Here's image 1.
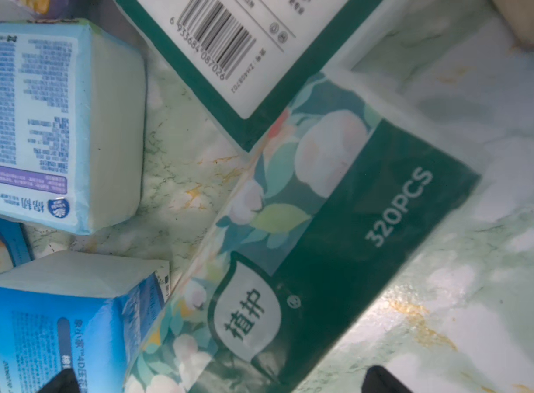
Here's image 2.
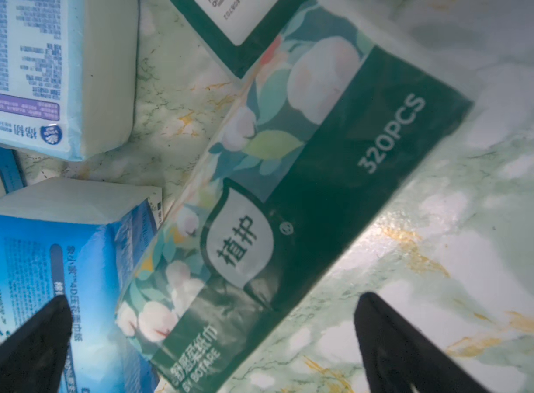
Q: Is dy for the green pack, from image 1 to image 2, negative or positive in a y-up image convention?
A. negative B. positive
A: B
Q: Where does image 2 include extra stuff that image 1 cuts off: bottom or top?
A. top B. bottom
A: B
